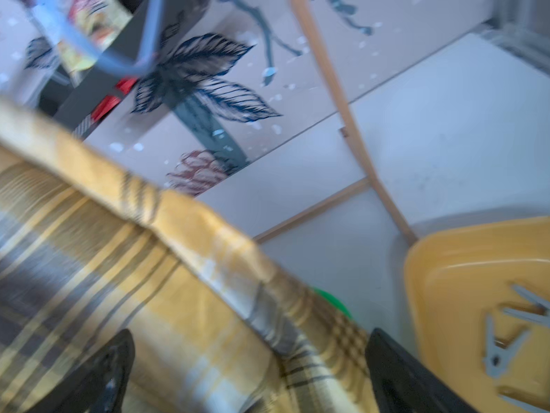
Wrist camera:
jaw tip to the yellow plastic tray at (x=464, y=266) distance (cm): 31.5
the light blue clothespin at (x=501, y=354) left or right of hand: right
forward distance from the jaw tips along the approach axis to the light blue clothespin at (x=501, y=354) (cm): 8.2
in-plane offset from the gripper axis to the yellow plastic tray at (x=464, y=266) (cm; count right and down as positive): [25.5, 9.6]
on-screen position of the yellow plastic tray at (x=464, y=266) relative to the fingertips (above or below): above
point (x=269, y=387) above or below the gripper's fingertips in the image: below
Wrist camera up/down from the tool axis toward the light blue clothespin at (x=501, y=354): down
